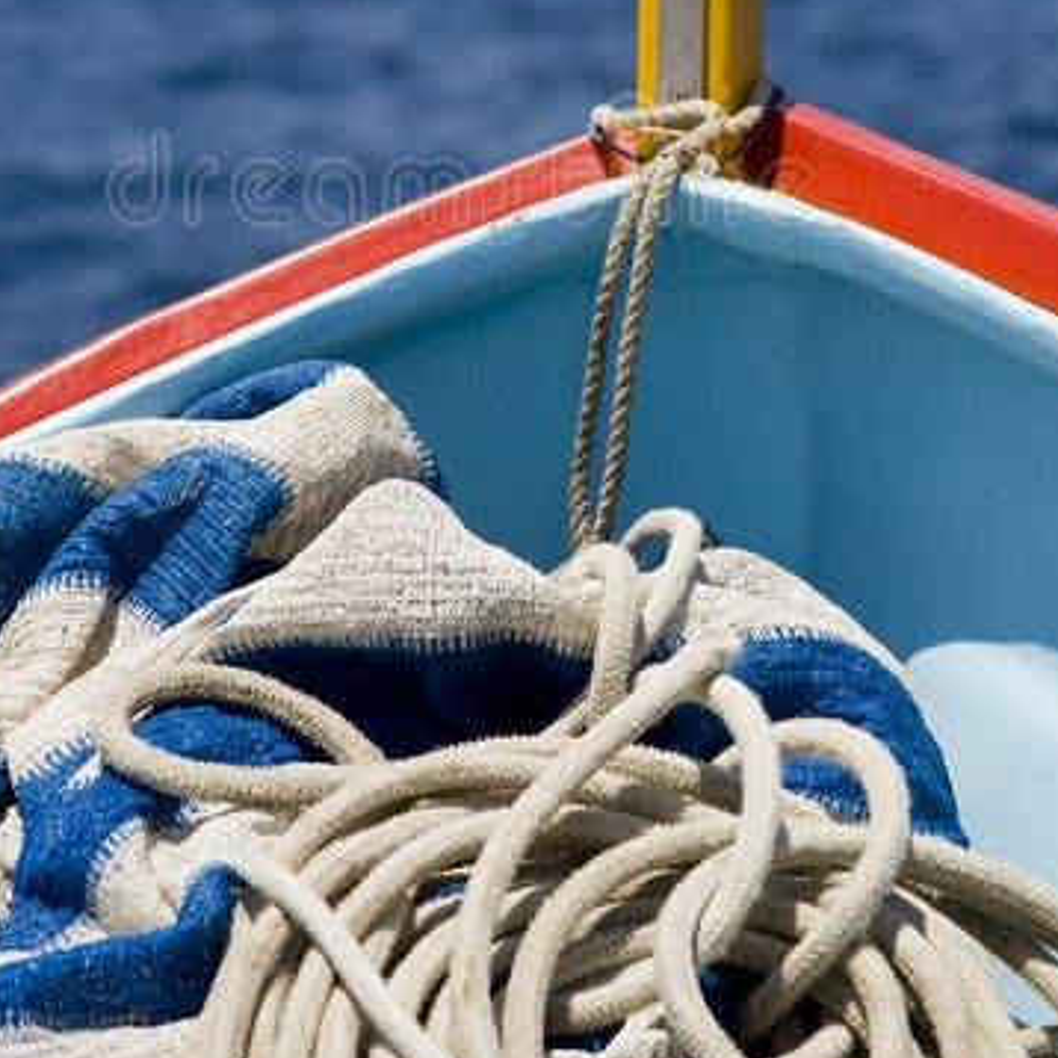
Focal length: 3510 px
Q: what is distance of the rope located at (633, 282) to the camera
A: 241.4 centimeters
